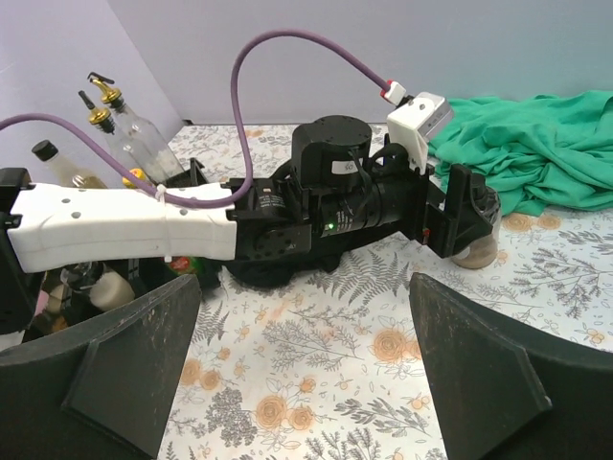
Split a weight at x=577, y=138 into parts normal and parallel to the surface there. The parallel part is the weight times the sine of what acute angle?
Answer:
22 deg
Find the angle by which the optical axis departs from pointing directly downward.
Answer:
45 deg
